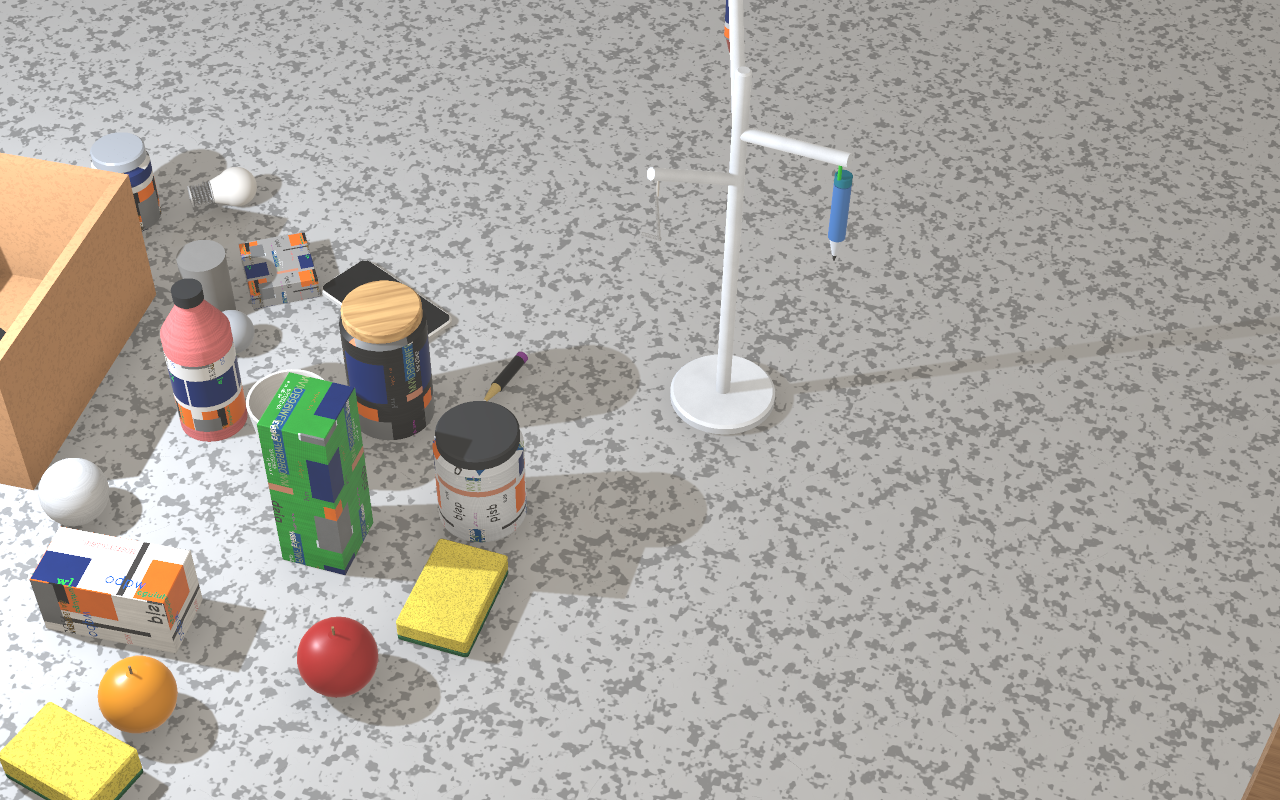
Prompt: depth from camera for the box at <279, 270>
In centimetres, please. Digits only.
Response: 206

Prompt: For this image, determine the depth of the bottle at <202, 365>. In centimetres, please. Digits only.
Response: 184

Prompt: Of the point at <703, 14> and the marker at <506, 375>, which is a longer way from the camera?
Response: point at <703, 14>

Prompt: How far off is the point at <480, 526> from whoever took this picture, in centimetres? Digits only.
Response: 180

Prompt: What's the distance to the jar at <388, 359> from the camera position, in centimetres? Digits only.
Response: 183

Prompt: Distance of the box at <279, 270> relative to the bottle at <202, 365>, in centimetres? Digits only.
Response: 25

Prompt: Does the camera see the point at <634, 645> from a shorter distance than the point at <1247, 60>?
Response: Yep

Prompt: In the actual world, the jar at <388, 359> is how far from the marker at <506, 375>, in centimetres? Digits only.
Response: 18

